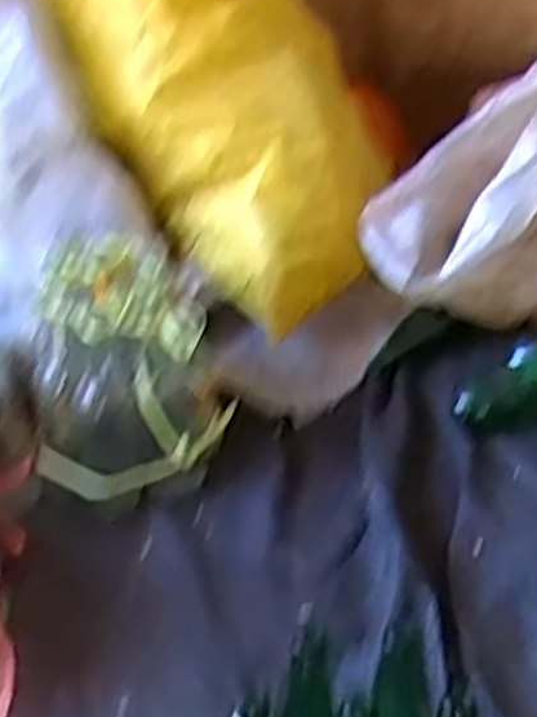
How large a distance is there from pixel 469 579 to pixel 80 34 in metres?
0.859

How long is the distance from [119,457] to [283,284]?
0.343m

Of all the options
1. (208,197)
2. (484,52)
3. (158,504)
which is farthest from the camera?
(484,52)

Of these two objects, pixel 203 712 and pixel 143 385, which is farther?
pixel 143 385

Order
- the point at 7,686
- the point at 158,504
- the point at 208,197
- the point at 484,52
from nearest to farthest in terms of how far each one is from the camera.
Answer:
1. the point at 7,686
2. the point at 158,504
3. the point at 208,197
4. the point at 484,52

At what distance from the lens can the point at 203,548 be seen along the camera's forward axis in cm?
110.4

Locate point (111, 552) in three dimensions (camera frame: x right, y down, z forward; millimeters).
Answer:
(-171, 211, 1094)

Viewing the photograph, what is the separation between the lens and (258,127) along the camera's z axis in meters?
1.379

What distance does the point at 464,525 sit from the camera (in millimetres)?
1139

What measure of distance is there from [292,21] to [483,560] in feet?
2.476

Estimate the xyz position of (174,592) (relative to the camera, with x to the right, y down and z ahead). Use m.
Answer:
(-0.100, 0.249, 1.073)

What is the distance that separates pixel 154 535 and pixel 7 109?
1.847 ft

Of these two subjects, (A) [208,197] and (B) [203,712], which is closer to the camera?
(B) [203,712]

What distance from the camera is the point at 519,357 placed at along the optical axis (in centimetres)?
130.0

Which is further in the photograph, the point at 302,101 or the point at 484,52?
the point at 484,52

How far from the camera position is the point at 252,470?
3.913 feet

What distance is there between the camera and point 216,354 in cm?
131.1

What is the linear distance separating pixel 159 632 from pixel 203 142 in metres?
0.625

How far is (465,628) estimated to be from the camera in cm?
101.6

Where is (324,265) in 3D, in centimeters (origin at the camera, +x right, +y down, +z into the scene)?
(7.6, -12.6, 135.8)

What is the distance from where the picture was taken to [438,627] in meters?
0.994

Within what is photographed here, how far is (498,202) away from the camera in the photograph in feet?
4.237

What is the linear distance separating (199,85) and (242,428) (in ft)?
1.478
